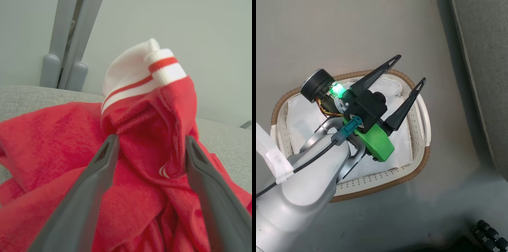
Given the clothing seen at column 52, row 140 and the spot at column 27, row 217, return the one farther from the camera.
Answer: the clothing seen at column 52, row 140
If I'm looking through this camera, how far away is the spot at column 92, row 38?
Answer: ~435 mm
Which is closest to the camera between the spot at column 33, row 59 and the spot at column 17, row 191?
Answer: the spot at column 17, row 191
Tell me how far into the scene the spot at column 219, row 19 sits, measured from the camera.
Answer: ~429 mm
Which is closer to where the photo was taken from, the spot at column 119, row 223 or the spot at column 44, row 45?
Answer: the spot at column 119, row 223
